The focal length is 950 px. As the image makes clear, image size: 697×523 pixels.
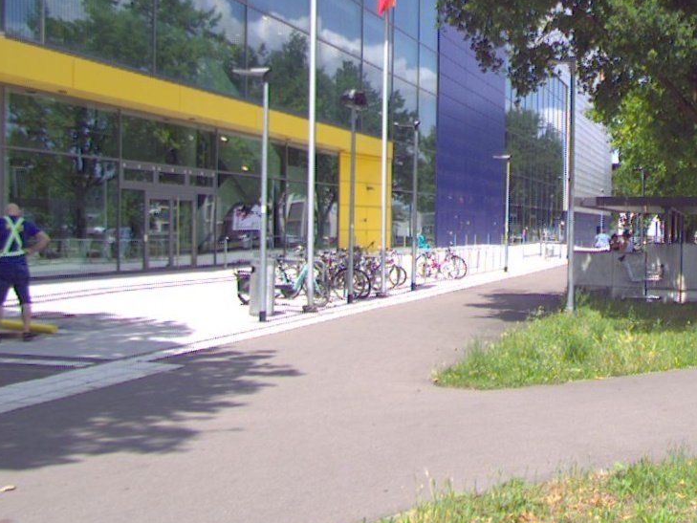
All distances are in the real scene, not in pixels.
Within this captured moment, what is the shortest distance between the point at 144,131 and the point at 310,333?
1652 inches

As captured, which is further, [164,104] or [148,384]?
[164,104]

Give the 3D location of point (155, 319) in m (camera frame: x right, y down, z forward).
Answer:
(-3.10, 0.92, 16.26)

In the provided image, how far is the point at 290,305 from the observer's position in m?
19.1

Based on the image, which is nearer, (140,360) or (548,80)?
(140,360)

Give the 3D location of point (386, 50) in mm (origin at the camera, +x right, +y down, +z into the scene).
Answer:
(902, -4641, 21683)

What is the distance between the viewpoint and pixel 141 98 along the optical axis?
1012 inches

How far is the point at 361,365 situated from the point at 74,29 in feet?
139

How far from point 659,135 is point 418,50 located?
26117 mm

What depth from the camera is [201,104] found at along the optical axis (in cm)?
2845

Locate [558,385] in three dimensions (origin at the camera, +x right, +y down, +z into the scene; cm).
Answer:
(220, 125, 971)

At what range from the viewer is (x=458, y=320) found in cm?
1670

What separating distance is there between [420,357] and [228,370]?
253cm

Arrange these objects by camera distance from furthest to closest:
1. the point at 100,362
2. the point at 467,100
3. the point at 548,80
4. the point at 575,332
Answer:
1. the point at 467,100
2. the point at 548,80
3. the point at 575,332
4. the point at 100,362

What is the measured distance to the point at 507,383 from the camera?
32.9ft

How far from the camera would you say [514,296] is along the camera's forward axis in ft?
73.5

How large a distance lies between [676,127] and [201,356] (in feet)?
38.0

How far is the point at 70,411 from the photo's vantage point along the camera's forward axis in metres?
8.73

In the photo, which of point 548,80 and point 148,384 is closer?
point 148,384

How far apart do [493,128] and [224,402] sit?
5634 centimetres

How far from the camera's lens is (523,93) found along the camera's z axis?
21647 millimetres

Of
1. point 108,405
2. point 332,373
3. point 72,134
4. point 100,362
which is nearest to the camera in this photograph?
point 108,405

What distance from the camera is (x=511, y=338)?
41.8 feet
